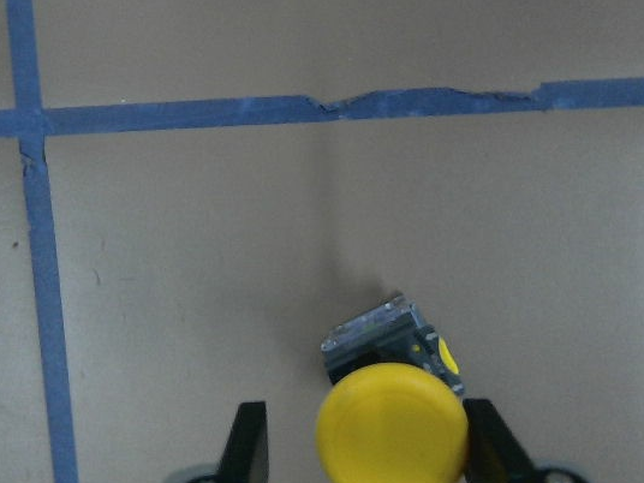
<question>Is the yellow button at (x=392, y=435) nearer to the camera than the spot at (x=258, y=184), or the other way round?</question>
<answer>The yellow button at (x=392, y=435)</answer>
<question>Could you tell me how far apart the yellow button at (x=392, y=435) and the spot at (x=589, y=177) really are? [m]</question>
<answer>Approximately 0.122m</answer>
<question>How far off is the spot at (x=622, y=61) from the spot at (x=231, y=370)? [m]</question>
<answer>Approximately 0.185m</answer>
<question>What's the z-distance of the spot at (x=337, y=91) from the camera? [m]</question>
<answer>Approximately 0.202m</answer>
<question>I'd like the distance from the camera to the spot at (x=589, y=177). [m]</question>
<answer>Approximately 0.204m</answer>
<question>What's the depth to the spot at (x=622, y=61)? [m]</question>
<answer>Approximately 0.198m</answer>
<question>Say the depth of the spot at (x=231, y=370). [m]</question>
<answer>Approximately 0.220m</answer>
<question>At what distance from the camera does the spot at (x=315, y=272) appear? [m]</question>
<answer>Approximately 0.213m</answer>
